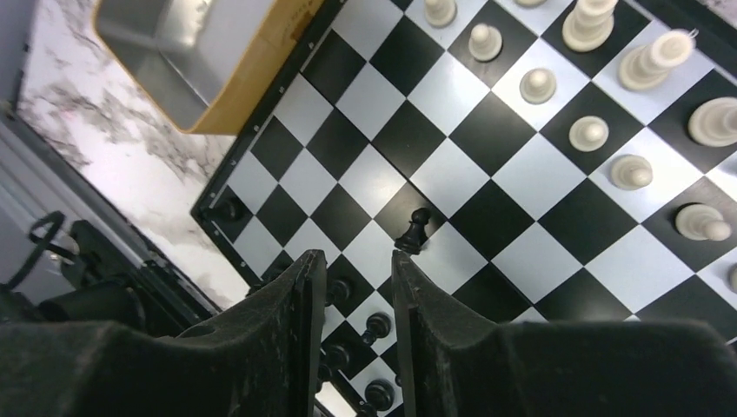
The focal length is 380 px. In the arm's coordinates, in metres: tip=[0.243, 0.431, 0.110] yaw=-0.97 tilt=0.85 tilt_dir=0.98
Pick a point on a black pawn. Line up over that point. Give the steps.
Black pawn: at (377, 321)
Spot straight below the gripper: (412, 231)
Error right in the picture ≈ -0.022 m
Error up in the picture ≈ -0.057 m
Picture right, in the arm's axes = (cos(yaw), sin(yaw)) = (cos(-0.97), sin(-0.97)) = (0.565, -0.825)
Picture up, in the arm's axes = (-sin(yaw), cos(yaw)) = (0.825, 0.565)
Move = error right × picture right + error up × picture up = -0.022 × (0.565, -0.825) + (-0.057) × (0.825, 0.565) = (-0.059, -0.014) m
New position = tip + move = (0.243, 0.431) + (-0.059, -0.014) = (0.184, 0.417) m
Distance to move = √((-0.059)² + (-0.014)²) = 0.061 m
Lined up before moving (within 0.02 m)? 0.061 ≥ 0.02, so no
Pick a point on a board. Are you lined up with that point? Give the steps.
Board: at (392, 129)
Spot straight below the gripper: (412, 231)
Error right in the picture ≈ -0.011 m
Error up in the picture ≈ 0.058 m
Picture right, in the arm's axes = (cos(yaw), sin(yaw)) = (cos(-0.97), sin(-0.97)) = (0.565, -0.825)
Picture up, in the arm's axes = (-sin(yaw), cos(yaw)) = (0.825, 0.565)
Move = error right × picture right + error up × picture up = -0.011 × (0.565, -0.825) + 0.058 × (0.825, 0.565) = (0.042, 0.042) m
New position = tip + move = (0.243, 0.431) + (0.042, 0.042) = (0.285, 0.473) m
Distance to move = √(0.042² + 0.042²) = 0.059 m
Lined up (within 0.02 m)? 0.059 ≥ 0.02, so no
